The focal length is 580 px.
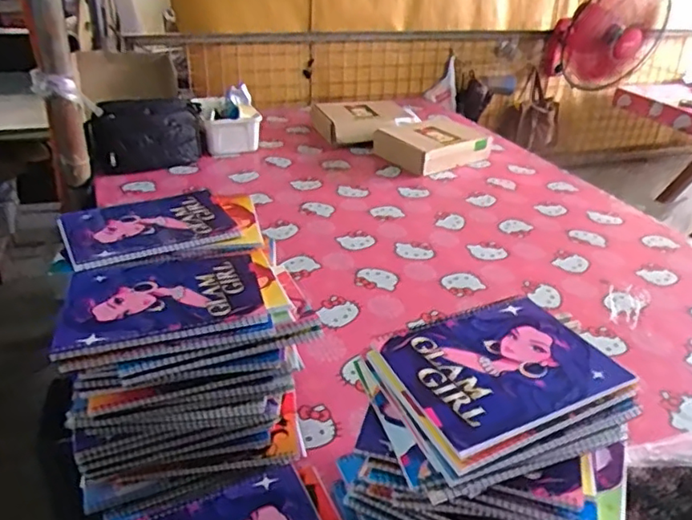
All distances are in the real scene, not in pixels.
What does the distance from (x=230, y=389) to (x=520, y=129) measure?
211.2 centimetres

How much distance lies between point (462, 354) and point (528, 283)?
1.986 ft

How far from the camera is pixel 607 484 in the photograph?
0.52 meters

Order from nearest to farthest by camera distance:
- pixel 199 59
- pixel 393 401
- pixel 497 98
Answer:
1. pixel 393 401
2. pixel 199 59
3. pixel 497 98

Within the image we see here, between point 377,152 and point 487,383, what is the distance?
1.19m

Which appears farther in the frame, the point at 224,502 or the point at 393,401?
the point at 224,502

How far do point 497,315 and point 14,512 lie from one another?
1.72 metres

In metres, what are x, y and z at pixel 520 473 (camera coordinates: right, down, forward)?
(0.146, 0.178, 0.485)

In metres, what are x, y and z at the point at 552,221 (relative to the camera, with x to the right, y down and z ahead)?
(0.476, -0.088, 1.332)

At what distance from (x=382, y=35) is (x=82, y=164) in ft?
3.97

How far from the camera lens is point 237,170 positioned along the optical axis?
149.7cm

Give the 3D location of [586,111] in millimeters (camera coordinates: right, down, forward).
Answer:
(1072, -663, 2558)

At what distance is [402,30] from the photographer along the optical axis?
2.13 meters

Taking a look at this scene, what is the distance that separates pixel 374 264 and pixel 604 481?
681 mm

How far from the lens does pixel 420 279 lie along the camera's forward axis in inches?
43.27

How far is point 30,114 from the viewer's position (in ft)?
6.73

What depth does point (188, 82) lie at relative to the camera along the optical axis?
2.10m

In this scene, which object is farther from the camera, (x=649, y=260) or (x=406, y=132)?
(x=406, y=132)

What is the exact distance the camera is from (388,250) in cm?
119.5

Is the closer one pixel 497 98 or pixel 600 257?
pixel 600 257

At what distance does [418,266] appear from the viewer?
3.745 feet

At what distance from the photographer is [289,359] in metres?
0.61

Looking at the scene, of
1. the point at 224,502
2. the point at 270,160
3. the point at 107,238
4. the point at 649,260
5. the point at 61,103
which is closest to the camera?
the point at 224,502
